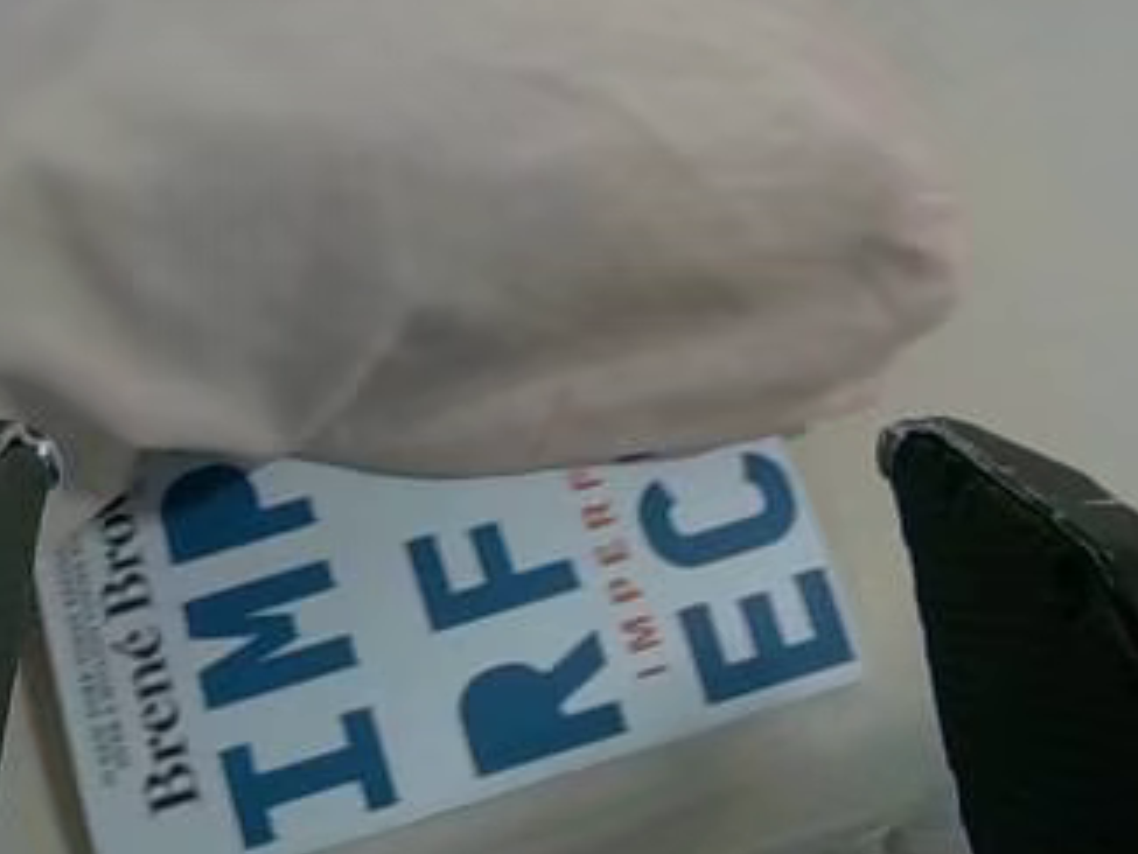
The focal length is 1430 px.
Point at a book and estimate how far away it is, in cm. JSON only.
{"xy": [313, 656], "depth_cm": 37.2}
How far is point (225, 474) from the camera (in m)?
0.389
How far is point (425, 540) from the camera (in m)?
0.380
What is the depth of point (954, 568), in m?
0.101
